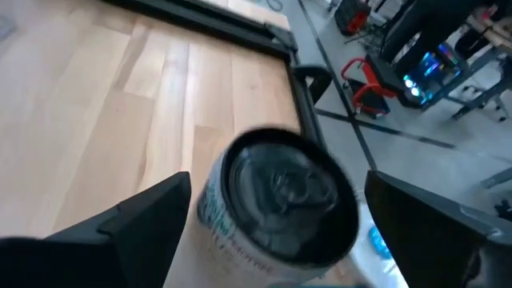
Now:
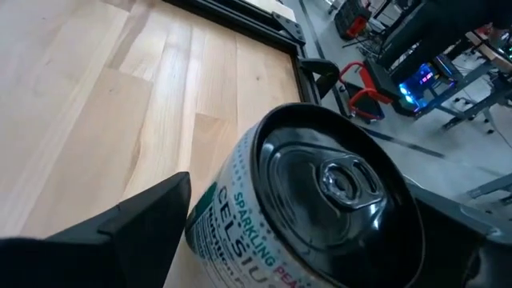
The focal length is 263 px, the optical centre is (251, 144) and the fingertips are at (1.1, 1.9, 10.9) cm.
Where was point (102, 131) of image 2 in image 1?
[111, 148]
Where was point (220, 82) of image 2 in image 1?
[216, 95]
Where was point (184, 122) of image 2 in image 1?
[184, 133]
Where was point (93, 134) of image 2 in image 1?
[103, 151]
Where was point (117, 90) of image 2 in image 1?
[122, 110]
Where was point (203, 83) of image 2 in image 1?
[201, 97]
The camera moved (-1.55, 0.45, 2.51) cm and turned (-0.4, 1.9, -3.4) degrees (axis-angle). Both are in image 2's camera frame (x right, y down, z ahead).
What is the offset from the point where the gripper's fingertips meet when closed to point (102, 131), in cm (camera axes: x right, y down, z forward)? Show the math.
In image 1: (111, 148)
Lens distortion: small
Without the rotation = (111, 148) rotated by (0.4, -1.9, 3.4) degrees = (100, 137)
Shift in y = 137 − 131 = 6 px, too small to triangulate
Estimated depth ≈ 22.1 cm
Right of the camera ≈ -12.7 cm
Down from the camera ≈ -1.1 cm
Offset = (right, down, depth) − fingertips = (-12.7, -1.1, 22.1) − (1.1, 1.9, 10.9) = (-13.8, -3.0, 11.2) cm
If I closed now, would that point be between the fingertips? no
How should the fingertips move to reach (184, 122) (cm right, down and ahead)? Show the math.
In image 1: (184, 133)
Lens distortion: small
Without the rotation = (184, 133) rotated by (0.4, -1.9, 3.4) degrees = (175, 127)
Shift in x = 175 − 184 = -9 px, too small to triangulate
Estimated depth ≈ 26.7 cm
Right of the camera = (x − centre x) × depth / focal length = (184 − 251) × 26.7 / 263 = -6.8 cm
Down from the camera = (y − centre y) × depth / focal length = (122 − 144) × 26.7 / 263 = -2.2 cm
Offset = (right, down, depth) − fingertips = (-6.8, -2.2, 26.7) − (1.1, 1.9, 10.9) = (-7.9, -4.1, 15.8) cm
If I closed now, would that point be between the fingertips? no
